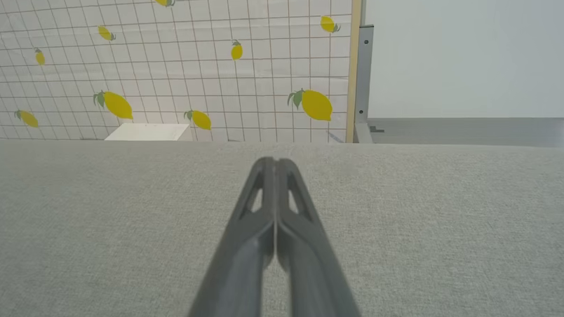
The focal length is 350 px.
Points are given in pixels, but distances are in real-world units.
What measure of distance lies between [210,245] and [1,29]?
1016 millimetres

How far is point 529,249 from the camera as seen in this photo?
0.277 m

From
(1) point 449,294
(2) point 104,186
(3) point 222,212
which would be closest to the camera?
(1) point 449,294

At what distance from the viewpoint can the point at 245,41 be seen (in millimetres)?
815

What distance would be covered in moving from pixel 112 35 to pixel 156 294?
0.807m

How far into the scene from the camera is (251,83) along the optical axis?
2.859 feet

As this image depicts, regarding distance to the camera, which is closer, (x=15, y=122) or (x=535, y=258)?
(x=535, y=258)

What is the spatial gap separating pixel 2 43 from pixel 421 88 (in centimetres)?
119.4

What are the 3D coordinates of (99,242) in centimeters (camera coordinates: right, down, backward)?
(-15.4, 7.1, -28.8)

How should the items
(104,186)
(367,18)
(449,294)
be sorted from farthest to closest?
(367,18) → (104,186) → (449,294)

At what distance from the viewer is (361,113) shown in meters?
1.039

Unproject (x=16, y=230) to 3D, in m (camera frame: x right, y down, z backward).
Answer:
(-0.243, 0.067, -0.304)

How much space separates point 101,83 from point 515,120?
118.2 cm

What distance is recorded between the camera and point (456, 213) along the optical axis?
313mm

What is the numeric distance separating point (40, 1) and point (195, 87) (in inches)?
17.81

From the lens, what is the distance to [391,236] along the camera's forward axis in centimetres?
28.9

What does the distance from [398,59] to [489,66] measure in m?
0.240

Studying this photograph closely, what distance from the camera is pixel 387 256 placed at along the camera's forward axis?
272mm

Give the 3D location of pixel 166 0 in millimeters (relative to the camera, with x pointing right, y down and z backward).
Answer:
(-273, -376, -783)

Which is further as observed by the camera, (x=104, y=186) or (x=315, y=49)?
(x=315, y=49)

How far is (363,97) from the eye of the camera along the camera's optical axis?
101.6 centimetres

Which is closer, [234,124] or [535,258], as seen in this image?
[535,258]

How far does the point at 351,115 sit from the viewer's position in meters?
0.875
